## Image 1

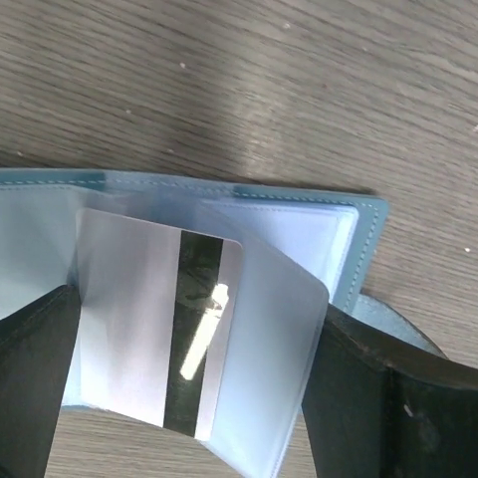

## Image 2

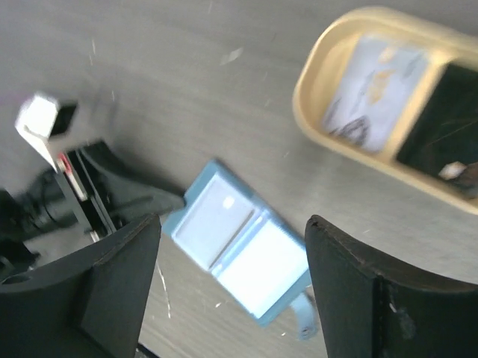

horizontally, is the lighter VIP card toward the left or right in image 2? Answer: right
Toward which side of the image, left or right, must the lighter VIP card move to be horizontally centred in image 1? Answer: right
